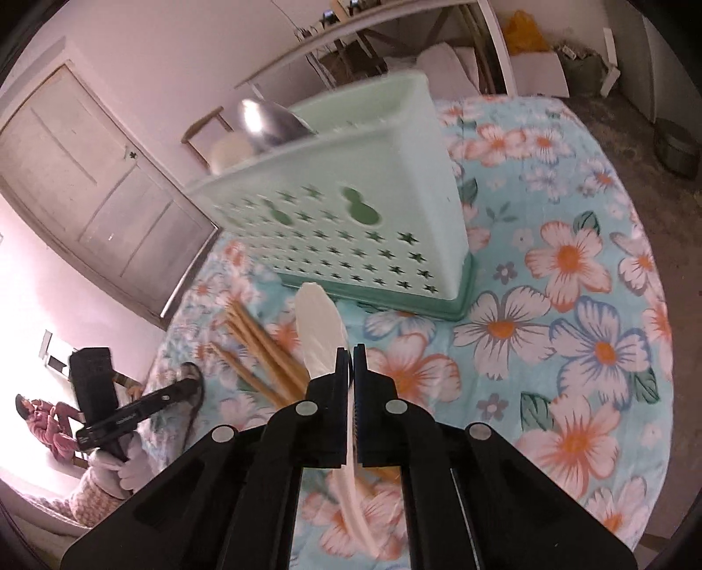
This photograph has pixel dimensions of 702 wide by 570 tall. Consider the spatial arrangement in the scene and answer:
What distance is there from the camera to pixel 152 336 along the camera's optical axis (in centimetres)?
134.0

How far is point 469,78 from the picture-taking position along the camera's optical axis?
96.2cm

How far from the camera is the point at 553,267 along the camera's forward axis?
14.5cm

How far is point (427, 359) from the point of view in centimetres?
16.5

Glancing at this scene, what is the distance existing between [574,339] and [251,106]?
213 millimetres

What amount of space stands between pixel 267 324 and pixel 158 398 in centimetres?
15.7

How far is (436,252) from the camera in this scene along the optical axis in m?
0.127

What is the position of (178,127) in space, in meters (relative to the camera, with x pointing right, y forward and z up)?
(-1.058, 1.218, 1.017)

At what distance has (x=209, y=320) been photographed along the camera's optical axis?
29.5cm

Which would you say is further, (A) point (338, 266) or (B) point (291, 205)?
(A) point (338, 266)

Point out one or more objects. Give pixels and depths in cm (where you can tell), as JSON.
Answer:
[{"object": "metal ladle", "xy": [263, 120], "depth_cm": 10.1}, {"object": "darker green tray", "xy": [465, 303], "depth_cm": 17.3}, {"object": "white spoon", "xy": [320, 328]}, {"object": "mint basket", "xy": [351, 219], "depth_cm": 13.1}]

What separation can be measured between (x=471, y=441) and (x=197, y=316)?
1.120ft

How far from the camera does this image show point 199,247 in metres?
1.748

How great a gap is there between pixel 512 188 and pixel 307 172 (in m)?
0.181

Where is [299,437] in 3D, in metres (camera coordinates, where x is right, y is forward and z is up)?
(-0.014, 0.072, -0.045)

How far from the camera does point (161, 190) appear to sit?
1417mm

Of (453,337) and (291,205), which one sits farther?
(453,337)

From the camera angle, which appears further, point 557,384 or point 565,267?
point 565,267
